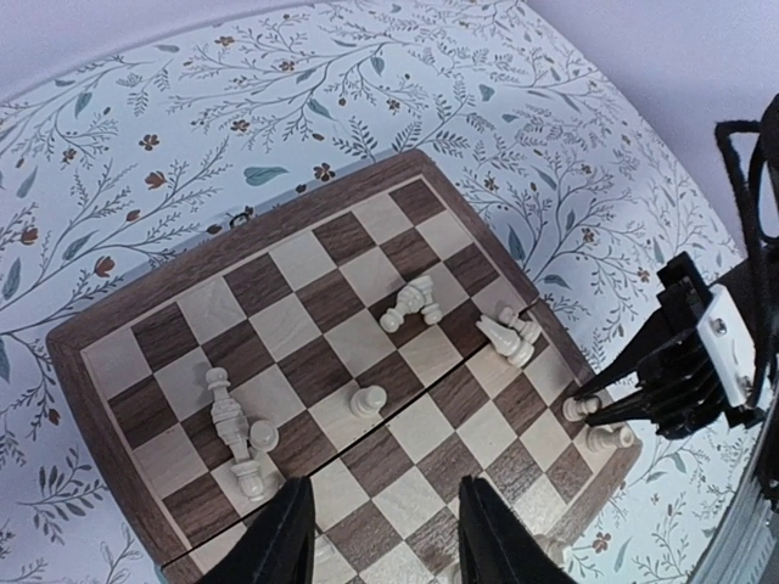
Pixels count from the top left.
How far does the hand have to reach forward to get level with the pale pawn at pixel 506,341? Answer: About 139 mm.
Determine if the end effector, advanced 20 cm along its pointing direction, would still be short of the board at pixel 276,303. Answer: No.
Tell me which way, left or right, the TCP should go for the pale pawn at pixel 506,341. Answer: Right.
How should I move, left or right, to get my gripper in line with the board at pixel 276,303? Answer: Left.
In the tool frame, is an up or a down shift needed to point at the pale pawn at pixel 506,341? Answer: Down.
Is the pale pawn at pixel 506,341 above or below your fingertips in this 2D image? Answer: Above.
